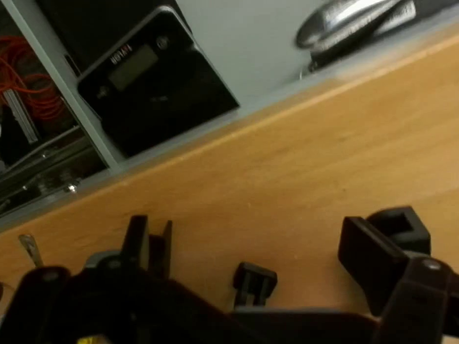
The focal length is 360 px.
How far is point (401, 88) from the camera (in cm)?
26.9
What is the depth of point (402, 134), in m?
0.283
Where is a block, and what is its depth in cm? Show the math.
Position in the image: (404, 227)
Endpoints: (383, 209), (430, 248)
Apparent size = sqrt((430 - 383)^2 + (248 - 209)^2) = 61 px
Real size: about 4.8 cm
Depth = focal length * real size / apparent size = 360 * 4.8 / 61 = 28.3 cm
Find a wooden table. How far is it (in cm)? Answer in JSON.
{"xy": [294, 162], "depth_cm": 31.1}
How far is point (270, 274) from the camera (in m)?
0.362
